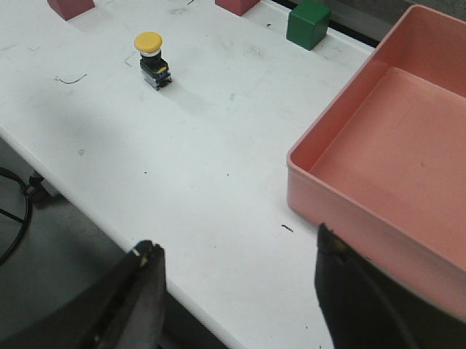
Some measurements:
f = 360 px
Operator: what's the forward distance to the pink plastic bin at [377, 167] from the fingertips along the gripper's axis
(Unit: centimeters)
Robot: Approximately 33.2 cm.
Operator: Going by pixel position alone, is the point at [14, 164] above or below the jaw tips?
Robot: In the picture, the point at [14, 164] is above the jaw tips.
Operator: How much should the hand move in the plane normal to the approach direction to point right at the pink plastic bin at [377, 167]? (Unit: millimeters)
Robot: Move 181 mm right and 92 mm down.
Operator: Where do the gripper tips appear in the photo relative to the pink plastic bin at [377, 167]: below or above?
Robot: The gripper tips appear below the pink plastic bin at [377, 167] in the photo.
